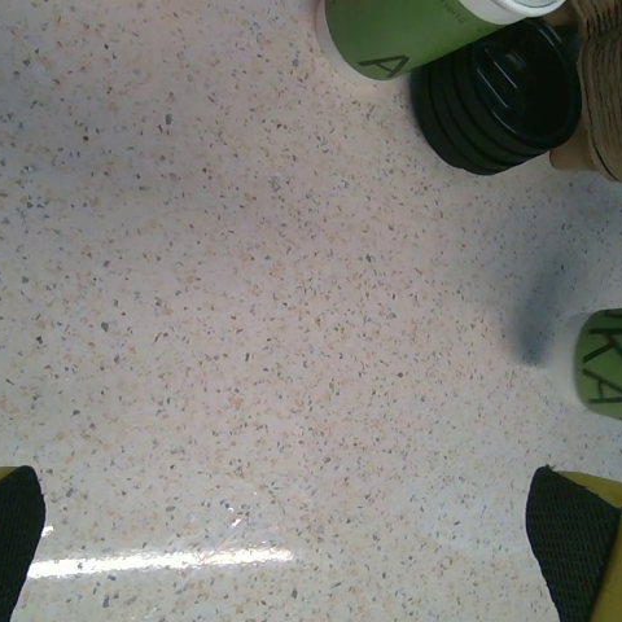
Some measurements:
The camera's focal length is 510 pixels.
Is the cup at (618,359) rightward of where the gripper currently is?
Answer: Yes
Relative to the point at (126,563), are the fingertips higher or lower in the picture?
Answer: Higher.
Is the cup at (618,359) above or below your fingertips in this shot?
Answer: Above.
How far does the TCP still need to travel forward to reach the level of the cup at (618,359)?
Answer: About 176 mm.
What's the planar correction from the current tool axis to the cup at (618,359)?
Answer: Right by 190 mm, down by 81 mm.
